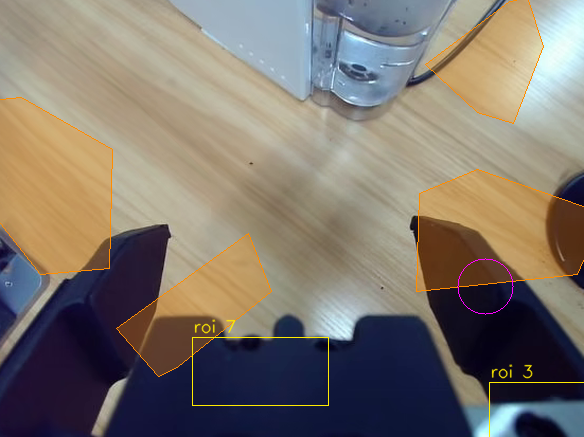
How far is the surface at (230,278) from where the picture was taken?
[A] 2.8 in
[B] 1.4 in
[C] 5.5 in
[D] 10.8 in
D
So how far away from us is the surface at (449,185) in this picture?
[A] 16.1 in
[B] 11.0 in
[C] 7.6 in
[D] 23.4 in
B
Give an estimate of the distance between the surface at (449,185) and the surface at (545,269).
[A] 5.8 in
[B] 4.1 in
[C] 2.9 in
B
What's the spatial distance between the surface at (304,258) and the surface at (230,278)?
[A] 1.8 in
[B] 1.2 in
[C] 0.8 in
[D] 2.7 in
D
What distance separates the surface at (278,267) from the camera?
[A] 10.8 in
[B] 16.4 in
A
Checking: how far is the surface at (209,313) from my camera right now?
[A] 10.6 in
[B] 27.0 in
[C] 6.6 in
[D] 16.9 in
A
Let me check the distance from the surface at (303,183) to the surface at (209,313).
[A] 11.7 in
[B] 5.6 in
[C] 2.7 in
B
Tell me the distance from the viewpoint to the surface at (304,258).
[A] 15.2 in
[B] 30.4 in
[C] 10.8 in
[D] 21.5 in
C
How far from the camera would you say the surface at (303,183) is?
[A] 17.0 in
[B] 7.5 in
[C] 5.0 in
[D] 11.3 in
D
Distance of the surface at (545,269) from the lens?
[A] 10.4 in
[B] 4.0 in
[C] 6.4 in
A
